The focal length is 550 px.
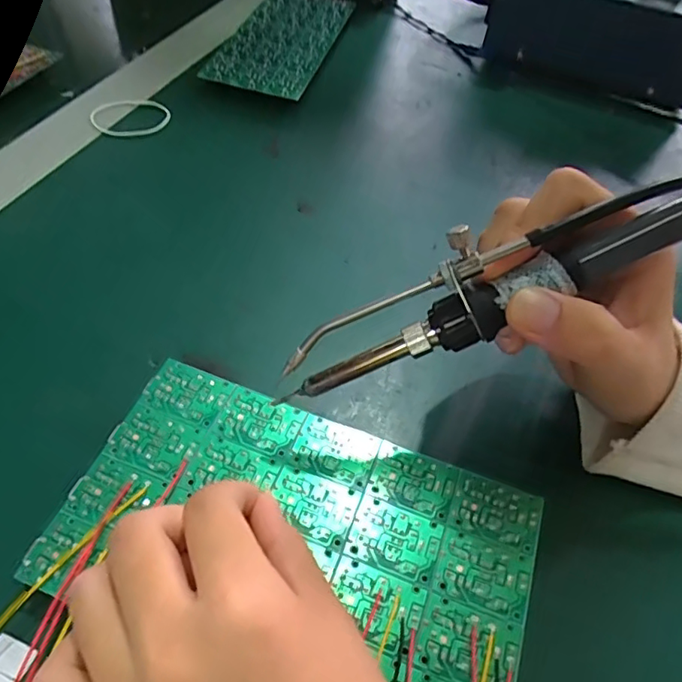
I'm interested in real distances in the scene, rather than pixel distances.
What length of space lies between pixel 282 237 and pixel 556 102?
0.262m

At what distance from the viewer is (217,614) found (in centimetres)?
13.6

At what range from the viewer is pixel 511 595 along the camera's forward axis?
0.204m

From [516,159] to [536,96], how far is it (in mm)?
73

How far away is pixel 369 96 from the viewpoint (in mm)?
433

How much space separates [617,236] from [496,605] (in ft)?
0.449

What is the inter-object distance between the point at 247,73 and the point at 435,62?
0.165 metres

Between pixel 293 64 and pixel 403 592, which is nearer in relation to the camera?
pixel 403 592

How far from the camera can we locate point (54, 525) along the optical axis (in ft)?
0.674

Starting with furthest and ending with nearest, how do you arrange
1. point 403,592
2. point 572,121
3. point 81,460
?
point 572,121 → point 81,460 → point 403,592

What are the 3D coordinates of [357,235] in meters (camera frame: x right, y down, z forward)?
(0.010, -0.065, 0.338)

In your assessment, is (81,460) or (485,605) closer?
(485,605)

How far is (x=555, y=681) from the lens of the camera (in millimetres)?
199

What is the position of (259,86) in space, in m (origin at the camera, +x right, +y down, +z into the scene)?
(-0.060, -0.187, 0.404)

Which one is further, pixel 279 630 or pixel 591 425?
pixel 591 425

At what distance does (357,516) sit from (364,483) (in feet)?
0.046

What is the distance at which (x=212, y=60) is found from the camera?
414 mm

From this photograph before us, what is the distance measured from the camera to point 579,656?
0.203 meters

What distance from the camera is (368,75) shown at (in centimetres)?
44.9

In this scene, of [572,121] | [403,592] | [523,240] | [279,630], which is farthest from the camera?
[572,121]

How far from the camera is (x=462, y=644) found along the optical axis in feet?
0.634

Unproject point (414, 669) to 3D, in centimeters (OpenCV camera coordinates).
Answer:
(2.5, 11.2, 18.8)

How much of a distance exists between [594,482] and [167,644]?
0.192 metres
